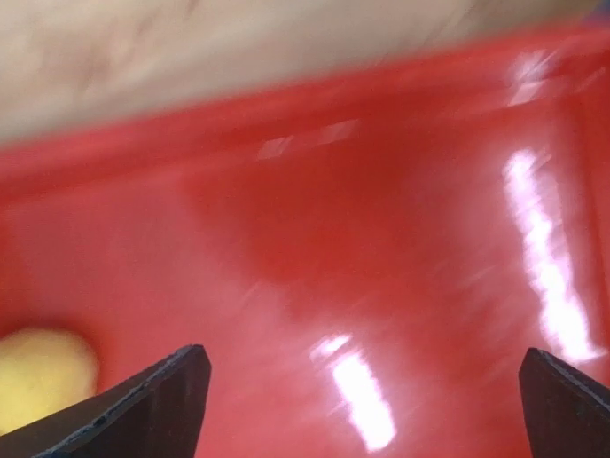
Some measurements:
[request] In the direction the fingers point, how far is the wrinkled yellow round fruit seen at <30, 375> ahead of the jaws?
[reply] 8.2 cm along the approach axis.
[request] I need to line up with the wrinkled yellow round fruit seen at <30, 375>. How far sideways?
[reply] About 18.3 cm to the left.
